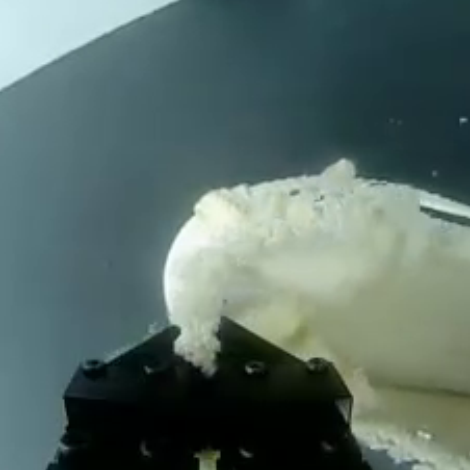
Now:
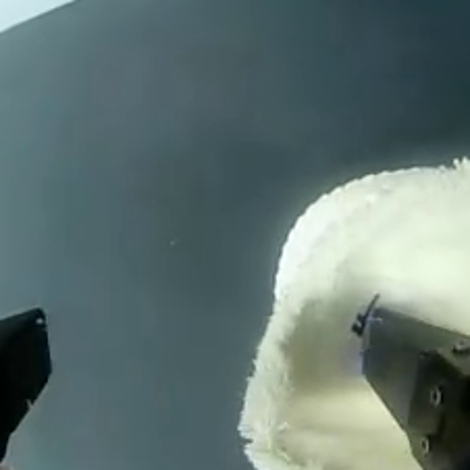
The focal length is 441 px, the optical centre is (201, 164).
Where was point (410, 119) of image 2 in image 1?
[281, 139]
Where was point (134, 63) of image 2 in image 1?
[75, 122]
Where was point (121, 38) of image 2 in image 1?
[65, 102]
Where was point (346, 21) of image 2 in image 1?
[228, 66]
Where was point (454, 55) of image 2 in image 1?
[316, 78]
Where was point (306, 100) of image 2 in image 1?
[200, 136]
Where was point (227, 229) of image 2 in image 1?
[148, 247]
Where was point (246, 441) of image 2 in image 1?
hidden
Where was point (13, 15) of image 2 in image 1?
out of view
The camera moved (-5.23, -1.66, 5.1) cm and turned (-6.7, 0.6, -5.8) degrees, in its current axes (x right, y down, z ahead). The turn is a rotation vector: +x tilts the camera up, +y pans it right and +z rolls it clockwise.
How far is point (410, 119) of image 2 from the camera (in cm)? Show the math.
In image 1: (281, 139)
Lens distortion: too large to triangulate
Depth by eye: about 18.6 cm
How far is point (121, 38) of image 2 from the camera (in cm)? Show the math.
In image 1: (65, 102)
Lens distortion: too large to triangulate
Depth by eye: about 27.9 cm
